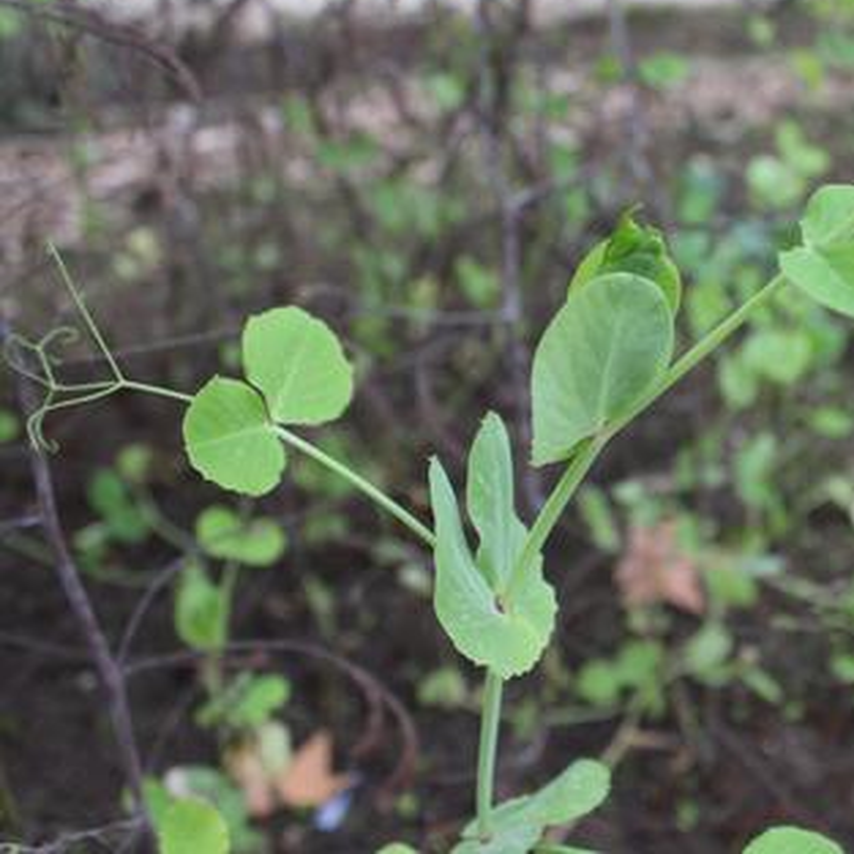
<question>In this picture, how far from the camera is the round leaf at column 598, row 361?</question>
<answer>approximately 16.7 inches</answer>
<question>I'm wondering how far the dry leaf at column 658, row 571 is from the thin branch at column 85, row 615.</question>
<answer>approximately 13.6 inches</answer>
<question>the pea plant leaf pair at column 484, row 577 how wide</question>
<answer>approximately 0.9 inches</answer>
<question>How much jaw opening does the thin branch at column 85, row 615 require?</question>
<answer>approximately 0.2 inches</answer>
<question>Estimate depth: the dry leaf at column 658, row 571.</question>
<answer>approximately 33.9 inches</answer>
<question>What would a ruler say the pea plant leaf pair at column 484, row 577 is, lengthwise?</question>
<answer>approximately 2.1 inches</answer>
